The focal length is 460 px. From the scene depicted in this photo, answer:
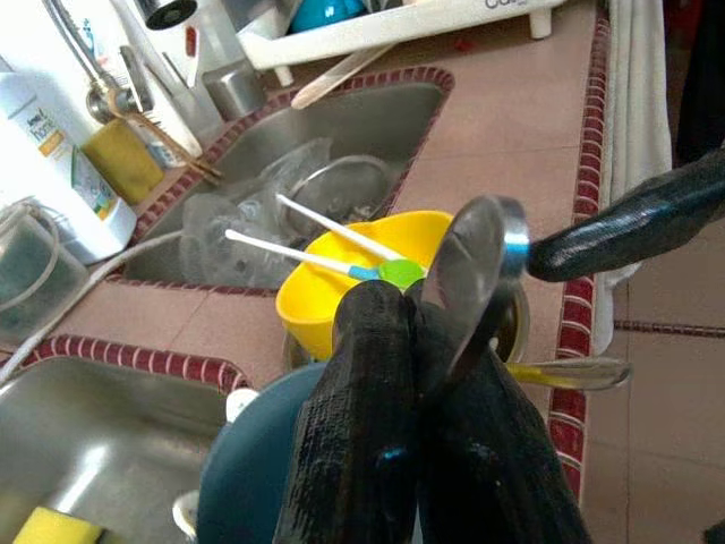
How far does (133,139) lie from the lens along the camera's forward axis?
1.982 feet

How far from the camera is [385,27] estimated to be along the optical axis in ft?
1.963

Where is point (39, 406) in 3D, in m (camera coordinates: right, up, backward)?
(-0.317, -0.133, -0.442)

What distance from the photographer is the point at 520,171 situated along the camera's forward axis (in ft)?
1.251

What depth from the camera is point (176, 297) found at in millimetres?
421

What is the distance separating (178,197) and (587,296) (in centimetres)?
51.9

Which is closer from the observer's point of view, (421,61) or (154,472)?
(154,472)

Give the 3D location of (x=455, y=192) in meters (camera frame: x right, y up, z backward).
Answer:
(0.079, 0.067, -0.391)

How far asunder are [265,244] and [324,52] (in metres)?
0.463

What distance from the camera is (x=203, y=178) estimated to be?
0.642 meters

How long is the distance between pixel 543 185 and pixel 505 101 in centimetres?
15.6

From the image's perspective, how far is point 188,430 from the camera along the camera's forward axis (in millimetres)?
446

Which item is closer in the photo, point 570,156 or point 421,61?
point 570,156

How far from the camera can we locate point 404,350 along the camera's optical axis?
0.072m

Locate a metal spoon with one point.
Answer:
(476, 272)

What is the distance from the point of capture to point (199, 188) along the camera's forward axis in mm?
634

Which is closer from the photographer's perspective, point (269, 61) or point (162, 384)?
point (162, 384)

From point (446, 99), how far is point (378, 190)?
186mm
